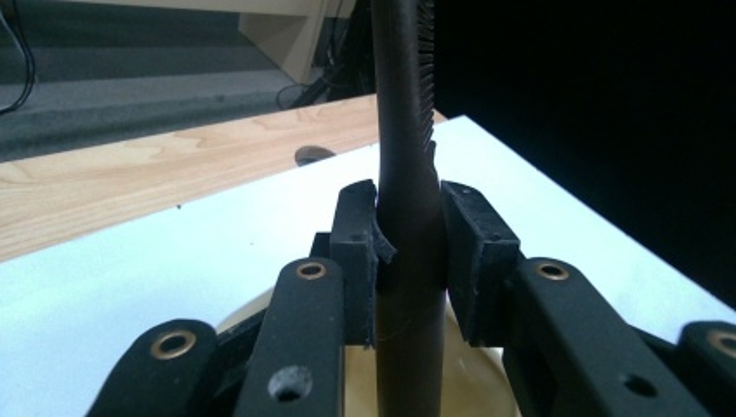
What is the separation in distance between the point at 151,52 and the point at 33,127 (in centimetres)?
64.5

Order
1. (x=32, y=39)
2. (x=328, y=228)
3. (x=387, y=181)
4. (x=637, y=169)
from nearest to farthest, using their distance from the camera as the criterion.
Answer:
(x=387, y=181), (x=328, y=228), (x=637, y=169), (x=32, y=39)

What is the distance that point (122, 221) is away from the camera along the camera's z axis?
0.258 metres

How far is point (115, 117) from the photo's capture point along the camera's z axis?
126.9 centimetres

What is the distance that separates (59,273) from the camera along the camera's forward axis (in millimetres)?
202

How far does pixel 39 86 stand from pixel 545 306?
1692mm

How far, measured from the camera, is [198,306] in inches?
8.40

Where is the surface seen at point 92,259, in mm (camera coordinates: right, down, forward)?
(-157, 29, 213)

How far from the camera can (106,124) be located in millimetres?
1235

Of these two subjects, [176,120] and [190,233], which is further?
[176,120]

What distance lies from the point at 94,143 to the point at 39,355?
4.067ft

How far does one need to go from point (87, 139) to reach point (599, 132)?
144.3cm

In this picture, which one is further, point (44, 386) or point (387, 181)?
point (44, 386)

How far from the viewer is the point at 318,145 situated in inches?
15.68

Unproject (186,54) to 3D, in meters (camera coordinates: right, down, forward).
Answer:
(-0.819, -0.694, 1.688)

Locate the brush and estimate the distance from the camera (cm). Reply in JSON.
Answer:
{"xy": [403, 105], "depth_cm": 8.6}

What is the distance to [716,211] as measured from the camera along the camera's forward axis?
726 millimetres

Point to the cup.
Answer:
(488, 374)

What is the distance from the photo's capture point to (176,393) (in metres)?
0.050
